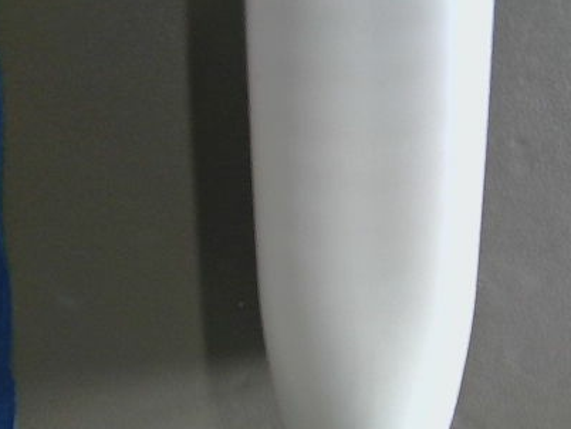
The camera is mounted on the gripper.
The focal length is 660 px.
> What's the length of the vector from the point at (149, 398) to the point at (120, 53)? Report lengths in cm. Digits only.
9.5
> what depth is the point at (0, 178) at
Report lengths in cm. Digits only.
18.0
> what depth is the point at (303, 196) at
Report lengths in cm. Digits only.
11.8
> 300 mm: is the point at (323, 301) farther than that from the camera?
nope
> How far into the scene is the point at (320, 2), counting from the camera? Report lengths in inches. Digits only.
4.6
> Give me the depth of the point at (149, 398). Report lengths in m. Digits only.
0.187
